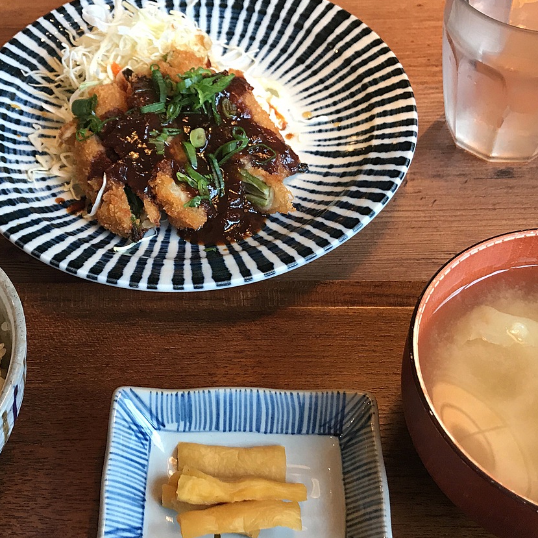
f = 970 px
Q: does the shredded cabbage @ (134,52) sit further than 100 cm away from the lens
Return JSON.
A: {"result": false}
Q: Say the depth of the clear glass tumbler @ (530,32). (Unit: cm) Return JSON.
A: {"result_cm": 40.9}
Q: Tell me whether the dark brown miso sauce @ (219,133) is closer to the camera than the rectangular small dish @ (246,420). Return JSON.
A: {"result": false}
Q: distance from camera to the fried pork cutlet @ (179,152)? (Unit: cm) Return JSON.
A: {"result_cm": 45.4}
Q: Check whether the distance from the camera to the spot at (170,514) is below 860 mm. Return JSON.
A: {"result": true}
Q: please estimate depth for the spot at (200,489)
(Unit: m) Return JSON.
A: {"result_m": 0.341}
